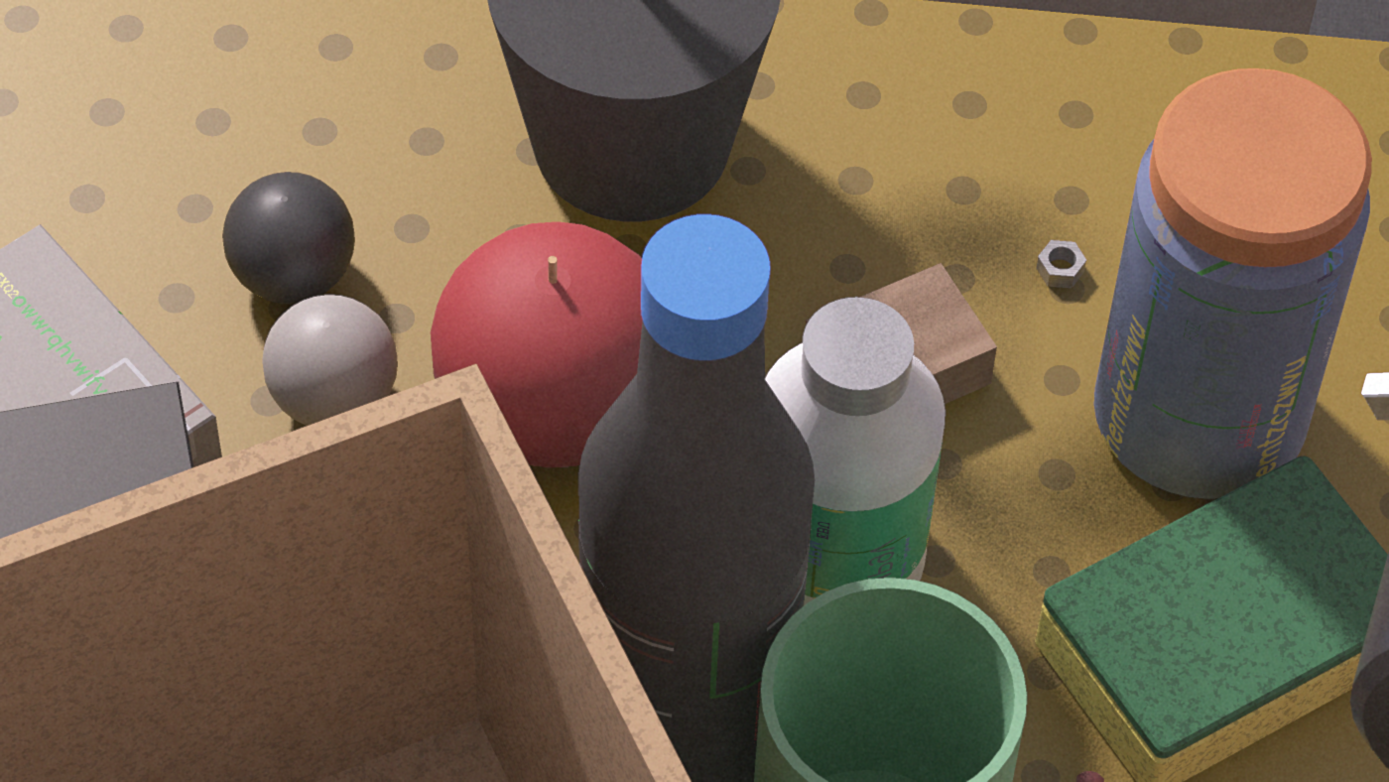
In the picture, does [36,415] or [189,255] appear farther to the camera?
[189,255]

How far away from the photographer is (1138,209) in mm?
1050

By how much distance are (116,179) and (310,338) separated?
11.5cm

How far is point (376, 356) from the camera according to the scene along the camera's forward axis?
111.5 cm

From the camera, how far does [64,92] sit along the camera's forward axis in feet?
3.955

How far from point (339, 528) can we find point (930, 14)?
34.8cm

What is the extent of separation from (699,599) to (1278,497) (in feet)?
0.708

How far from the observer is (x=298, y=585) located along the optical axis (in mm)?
981

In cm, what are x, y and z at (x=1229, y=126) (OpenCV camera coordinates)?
(14.6, -7.2, 103.9)

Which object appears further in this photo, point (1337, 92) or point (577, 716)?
point (1337, 92)

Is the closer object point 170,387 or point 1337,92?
point 170,387

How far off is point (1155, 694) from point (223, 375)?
0.297m

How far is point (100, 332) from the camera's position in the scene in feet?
3.690

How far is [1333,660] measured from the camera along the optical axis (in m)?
1.070

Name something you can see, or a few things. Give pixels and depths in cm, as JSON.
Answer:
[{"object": "bottle", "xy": [699, 497], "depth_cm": 93.8}, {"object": "jar", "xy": [1232, 280], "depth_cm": 103.5}]

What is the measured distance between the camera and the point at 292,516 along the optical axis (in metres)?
0.953

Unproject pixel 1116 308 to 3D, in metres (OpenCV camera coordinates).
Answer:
(0.121, -0.024, 1.094)

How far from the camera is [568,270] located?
1.091 meters
